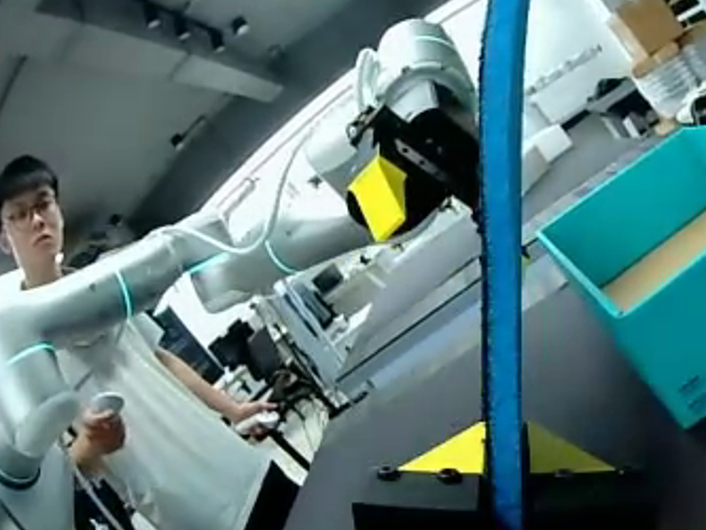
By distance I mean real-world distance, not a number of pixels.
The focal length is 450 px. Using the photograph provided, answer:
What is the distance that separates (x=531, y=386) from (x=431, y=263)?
1402mm

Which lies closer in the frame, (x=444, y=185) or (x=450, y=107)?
(x=444, y=185)

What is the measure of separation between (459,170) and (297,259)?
35.9 cm

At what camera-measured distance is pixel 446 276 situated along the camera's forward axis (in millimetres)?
1489

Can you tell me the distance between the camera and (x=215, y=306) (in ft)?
2.503

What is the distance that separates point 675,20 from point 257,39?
3.878 metres

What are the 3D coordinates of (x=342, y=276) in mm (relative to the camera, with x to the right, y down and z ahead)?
(-120, 127, 4959)

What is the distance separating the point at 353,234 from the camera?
56.9 cm

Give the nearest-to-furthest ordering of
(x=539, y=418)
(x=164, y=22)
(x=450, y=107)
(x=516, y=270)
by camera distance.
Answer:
1. (x=516, y=270)
2. (x=450, y=107)
3. (x=539, y=418)
4. (x=164, y=22)

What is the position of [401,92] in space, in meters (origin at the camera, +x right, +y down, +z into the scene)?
(0.035, -0.146, 0.360)

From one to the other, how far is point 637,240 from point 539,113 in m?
3.664

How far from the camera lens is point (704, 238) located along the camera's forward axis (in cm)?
47.2

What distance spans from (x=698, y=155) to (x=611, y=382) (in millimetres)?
395

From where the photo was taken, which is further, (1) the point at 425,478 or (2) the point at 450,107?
(2) the point at 450,107

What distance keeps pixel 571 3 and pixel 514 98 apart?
205.14 inches

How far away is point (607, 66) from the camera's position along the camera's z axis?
3.851 metres

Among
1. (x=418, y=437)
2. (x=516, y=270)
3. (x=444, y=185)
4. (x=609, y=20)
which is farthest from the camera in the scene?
(x=609, y=20)

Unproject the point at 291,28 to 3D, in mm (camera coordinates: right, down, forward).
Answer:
(-858, -2530, 4441)

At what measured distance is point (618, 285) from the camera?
0.573 m

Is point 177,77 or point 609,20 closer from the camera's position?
point 609,20

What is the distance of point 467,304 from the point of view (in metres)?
1.231

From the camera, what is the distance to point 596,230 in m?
0.586

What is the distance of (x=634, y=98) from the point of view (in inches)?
103.65
